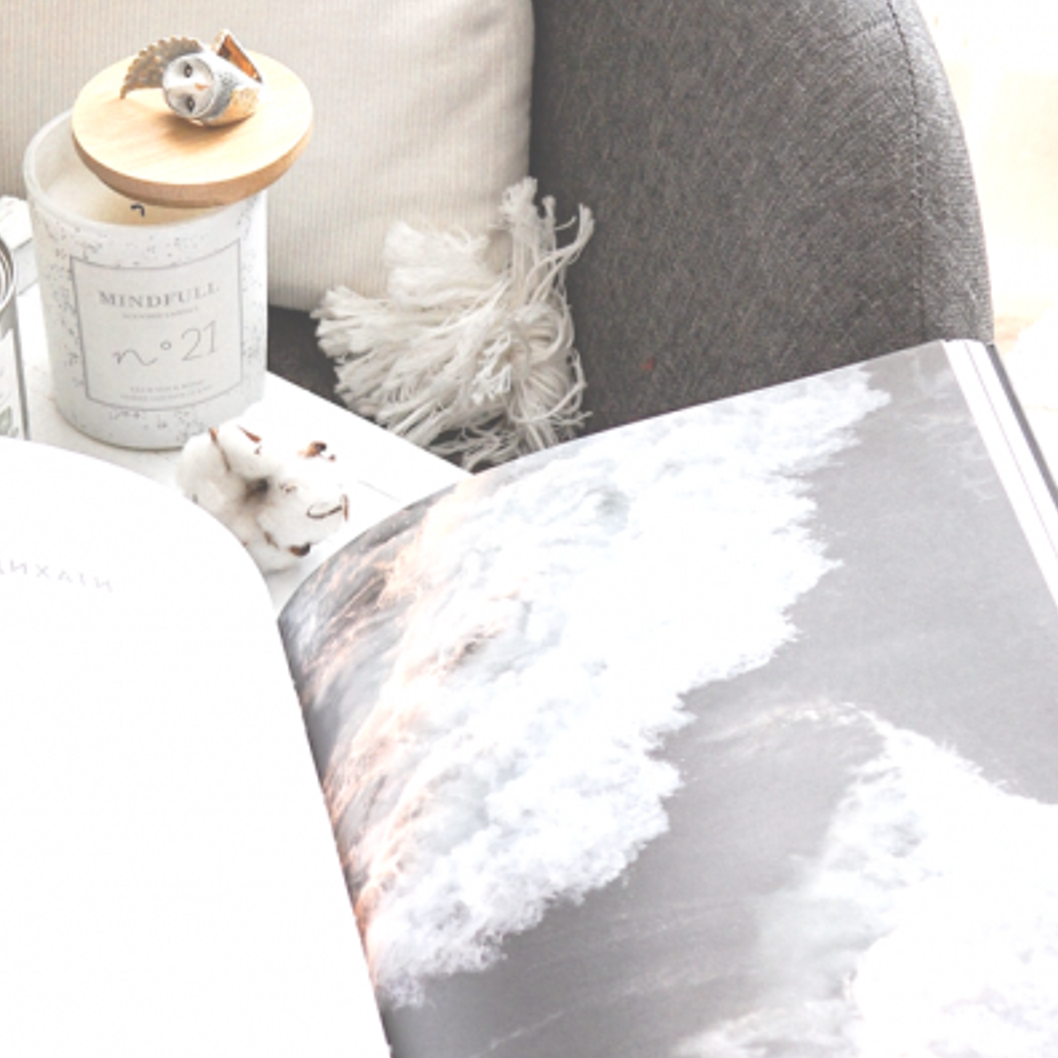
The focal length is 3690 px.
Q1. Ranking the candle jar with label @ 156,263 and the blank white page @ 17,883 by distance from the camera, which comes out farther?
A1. The candle jar with label is further.

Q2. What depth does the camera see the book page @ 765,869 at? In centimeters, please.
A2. 91.1 cm or so.

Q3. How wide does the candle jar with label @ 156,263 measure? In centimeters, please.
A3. Roughly 7.3 cm.

